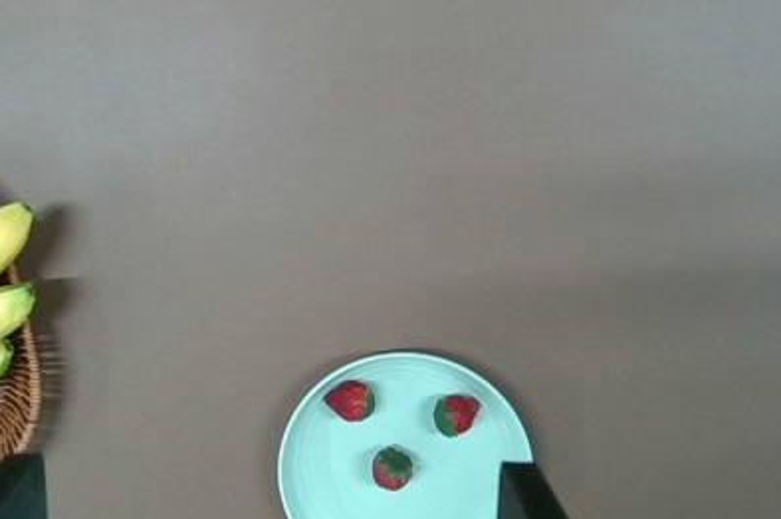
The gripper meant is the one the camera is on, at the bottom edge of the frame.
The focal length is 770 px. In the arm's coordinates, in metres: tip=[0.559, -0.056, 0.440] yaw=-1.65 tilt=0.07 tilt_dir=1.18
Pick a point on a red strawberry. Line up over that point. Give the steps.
Red strawberry: pixel (351, 403)
Going straight down, the gripper lands at: (345, 254)
Offset right in the image ≈ 0.003 m
Offset up in the image ≈ -0.113 m
Image right, in the arm's axes = (cos(yaw), sin(yaw)) = (cos(-1.65), sin(-1.65)) = (-0.079, -0.997)
Image up, in the arm's axes = (-sin(yaw), cos(yaw)) = (0.997, -0.079)
Move = offset right × image right + offset up × image up = 0.003 × (-0.079, -0.997) + (-0.113) × (0.997, -0.079) = (-0.113, 0.006) m
New position = tip + move = (0.559, -0.056) + (-0.113, 0.006) = (0.446, -0.050) m
Length of the move = √((-0.113)² + 0.006²) = 0.113 m
Already lined up (within 0.02 m)? 0.113 ≥ 0.02, so no
